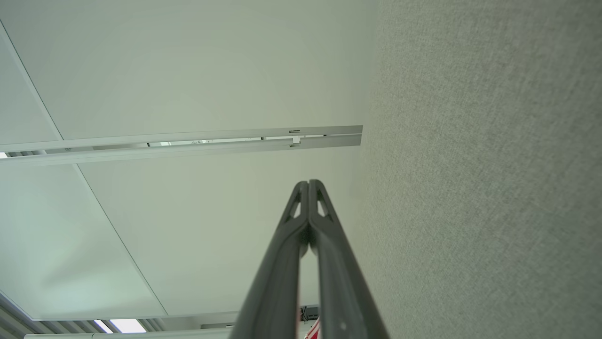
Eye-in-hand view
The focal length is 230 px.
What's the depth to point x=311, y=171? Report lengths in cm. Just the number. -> 86.6
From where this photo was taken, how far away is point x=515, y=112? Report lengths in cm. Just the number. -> 12.7
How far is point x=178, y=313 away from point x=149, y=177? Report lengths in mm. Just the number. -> 920
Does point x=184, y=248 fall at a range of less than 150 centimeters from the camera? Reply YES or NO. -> YES
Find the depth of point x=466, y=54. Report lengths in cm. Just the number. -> 15.9
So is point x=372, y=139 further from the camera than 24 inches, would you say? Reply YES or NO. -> NO
